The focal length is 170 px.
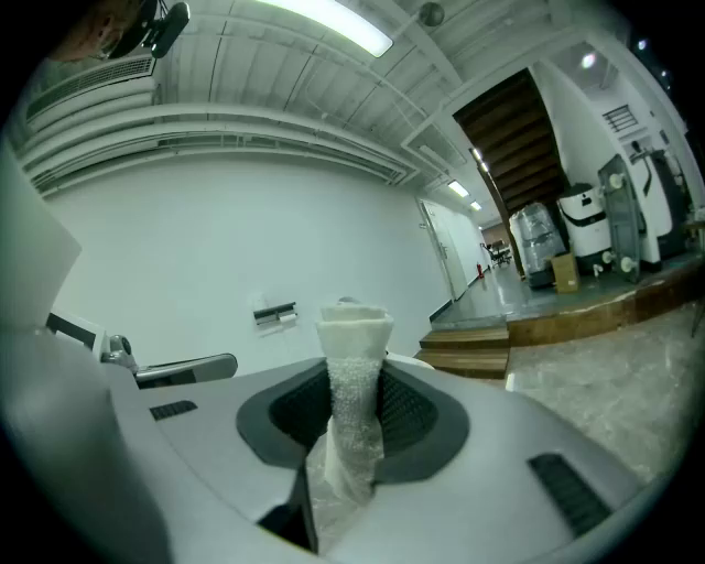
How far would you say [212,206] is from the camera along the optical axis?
987mm

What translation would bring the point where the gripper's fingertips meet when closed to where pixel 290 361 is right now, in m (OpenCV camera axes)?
(-0.448, 0.535, 0.959)

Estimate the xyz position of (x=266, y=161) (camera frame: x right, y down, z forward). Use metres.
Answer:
(-0.875, -1.160, 1.335)

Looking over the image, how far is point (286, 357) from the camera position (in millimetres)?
1062

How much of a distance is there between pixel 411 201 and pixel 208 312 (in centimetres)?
317.7

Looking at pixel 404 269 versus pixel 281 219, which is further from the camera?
pixel 404 269

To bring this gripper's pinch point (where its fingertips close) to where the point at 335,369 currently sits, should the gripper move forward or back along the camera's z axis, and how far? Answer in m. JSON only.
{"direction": "back", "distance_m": 0.022}

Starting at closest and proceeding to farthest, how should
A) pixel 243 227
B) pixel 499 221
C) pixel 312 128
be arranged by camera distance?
pixel 243 227, pixel 312 128, pixel 499 221

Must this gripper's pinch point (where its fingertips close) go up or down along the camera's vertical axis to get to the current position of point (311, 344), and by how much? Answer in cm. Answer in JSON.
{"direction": "down", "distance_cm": 44.2}

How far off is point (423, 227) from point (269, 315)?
2729mm

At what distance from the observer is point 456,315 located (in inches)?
82.32

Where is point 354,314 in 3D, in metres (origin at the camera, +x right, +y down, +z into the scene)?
(0.000, 0.020, 0.093)

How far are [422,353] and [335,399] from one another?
6.751 ft

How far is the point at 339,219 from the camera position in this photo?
1672mm

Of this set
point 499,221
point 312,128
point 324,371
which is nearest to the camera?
point 324,371

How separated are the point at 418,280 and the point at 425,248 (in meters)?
0.70

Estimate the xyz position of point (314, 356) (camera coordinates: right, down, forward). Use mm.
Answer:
(-301, 584, 1169)

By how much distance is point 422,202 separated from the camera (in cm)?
296.6

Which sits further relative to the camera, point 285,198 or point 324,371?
point 285,198

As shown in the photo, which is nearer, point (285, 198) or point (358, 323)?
point (358, 323)

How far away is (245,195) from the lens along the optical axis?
116.0 centimetres

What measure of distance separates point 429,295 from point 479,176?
3157 mm

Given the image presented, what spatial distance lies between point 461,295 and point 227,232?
11.780ft

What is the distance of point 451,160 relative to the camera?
7.915ft

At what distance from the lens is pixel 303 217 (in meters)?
1.43

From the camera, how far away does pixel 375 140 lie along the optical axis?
1.70m

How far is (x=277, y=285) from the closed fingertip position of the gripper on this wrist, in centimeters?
119.4
